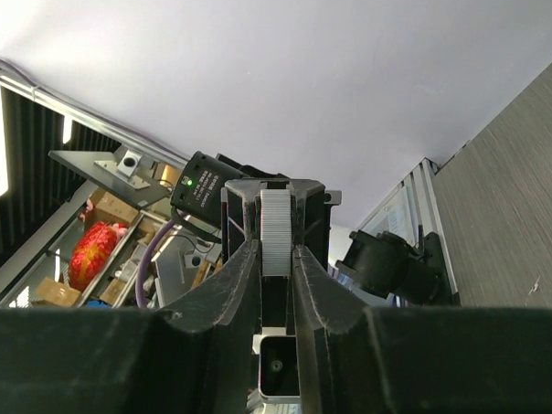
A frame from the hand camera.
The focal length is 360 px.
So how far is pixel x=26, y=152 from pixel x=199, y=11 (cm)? 298.4 centimeters
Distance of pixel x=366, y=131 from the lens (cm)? 72.8 centimeters
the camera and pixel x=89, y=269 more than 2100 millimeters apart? yes
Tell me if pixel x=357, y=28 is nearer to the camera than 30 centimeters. no
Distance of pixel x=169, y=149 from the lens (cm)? 84.6 centimeters
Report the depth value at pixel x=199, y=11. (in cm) 62.9 centimeters
